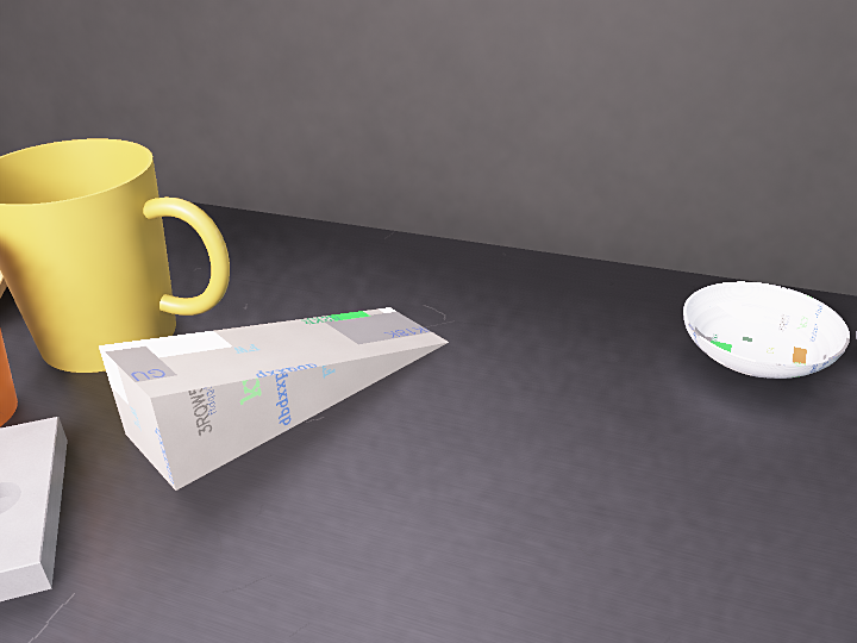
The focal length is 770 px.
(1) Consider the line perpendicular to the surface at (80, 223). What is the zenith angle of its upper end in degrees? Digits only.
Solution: 86
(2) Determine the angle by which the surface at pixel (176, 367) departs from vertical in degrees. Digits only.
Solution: 73
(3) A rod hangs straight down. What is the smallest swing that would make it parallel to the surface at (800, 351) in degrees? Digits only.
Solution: 90
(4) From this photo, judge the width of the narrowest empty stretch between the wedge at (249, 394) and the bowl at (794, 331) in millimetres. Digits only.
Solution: 131
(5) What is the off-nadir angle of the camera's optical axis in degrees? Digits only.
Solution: 57
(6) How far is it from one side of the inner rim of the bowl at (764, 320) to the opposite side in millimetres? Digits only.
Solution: 81
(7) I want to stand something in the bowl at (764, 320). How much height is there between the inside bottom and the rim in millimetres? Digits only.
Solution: 17
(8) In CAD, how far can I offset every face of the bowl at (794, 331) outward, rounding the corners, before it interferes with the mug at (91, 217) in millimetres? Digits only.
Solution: 250
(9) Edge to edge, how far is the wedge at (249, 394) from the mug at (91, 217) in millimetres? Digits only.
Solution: 30
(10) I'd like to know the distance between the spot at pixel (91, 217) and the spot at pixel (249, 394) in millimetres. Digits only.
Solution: 121
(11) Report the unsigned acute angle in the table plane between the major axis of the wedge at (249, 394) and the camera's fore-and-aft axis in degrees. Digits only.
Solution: 49
